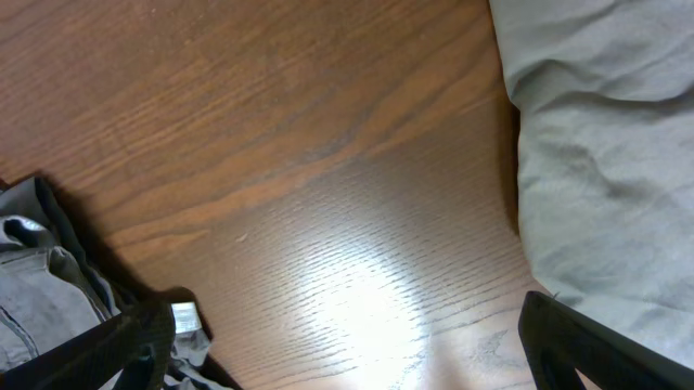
> How far apart, point to point, are point (544, 184) and point (162, 72) (centimeters)?
28.0 cm
> Point (604, 219) — depth (centimeters)?
22.6 cm
> Tell me how far into the scene point (344, 334) sits, measured from the camera. Measure in centimeters.
30.2 cm
> Depth of point (162, 72) from the viewer (centimeters)?
26.1 cm
